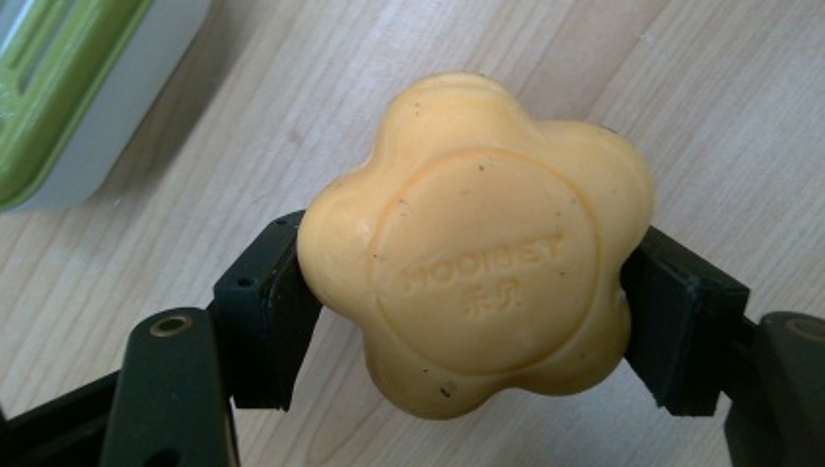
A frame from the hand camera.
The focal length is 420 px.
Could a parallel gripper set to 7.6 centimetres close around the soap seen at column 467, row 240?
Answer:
Yep
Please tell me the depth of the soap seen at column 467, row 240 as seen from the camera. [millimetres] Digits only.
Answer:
58
